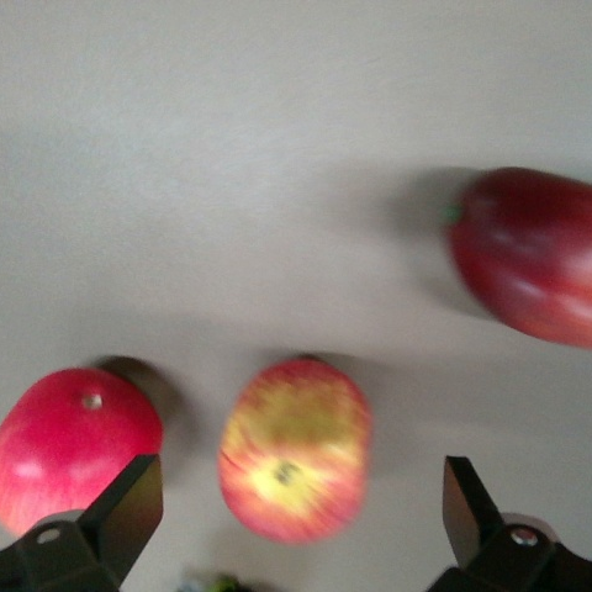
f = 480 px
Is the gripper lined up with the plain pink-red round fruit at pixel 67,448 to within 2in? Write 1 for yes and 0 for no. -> 0
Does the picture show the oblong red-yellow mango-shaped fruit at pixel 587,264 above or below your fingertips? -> above
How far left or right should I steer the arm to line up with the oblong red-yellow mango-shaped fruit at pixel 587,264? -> right: 10cm
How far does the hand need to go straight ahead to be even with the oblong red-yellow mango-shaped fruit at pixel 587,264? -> 1cm
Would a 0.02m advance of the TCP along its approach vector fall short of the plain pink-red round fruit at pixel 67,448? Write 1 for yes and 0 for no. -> 1
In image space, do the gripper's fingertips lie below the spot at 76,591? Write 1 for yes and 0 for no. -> 0
